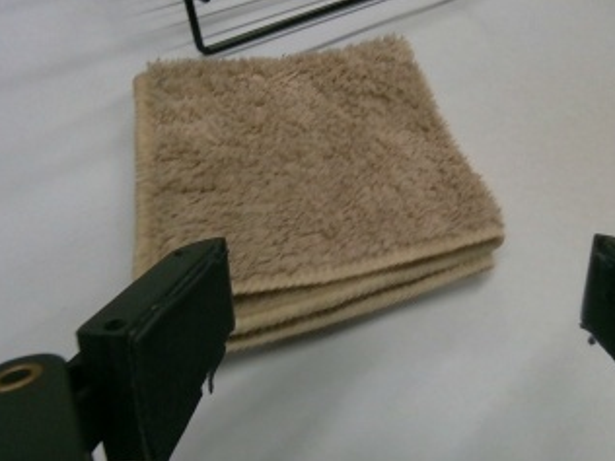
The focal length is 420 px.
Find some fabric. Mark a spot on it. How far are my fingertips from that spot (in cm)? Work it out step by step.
Where the fingertips would meet: pixel (402, 255), depth ≈ 11.2 cm
Fabric: pixel (302, 162), depth ≈ 16.7 cm
Forward = object depth - fingertip depth = 16.7 - 11.2 = 5.5 cm
Right of the fingertips ≈ -3.4 cm
Down from the fingertips ≈ -3.4 cm
Distance = sqrt(forward^2 + right^2 + down^2) = sqrt(5.5^2 + (-3.4)^2 + (-3.4)^2) = 7.3 cm
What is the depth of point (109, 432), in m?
0.063
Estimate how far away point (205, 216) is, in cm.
14.7
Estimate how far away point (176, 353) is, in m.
0.071
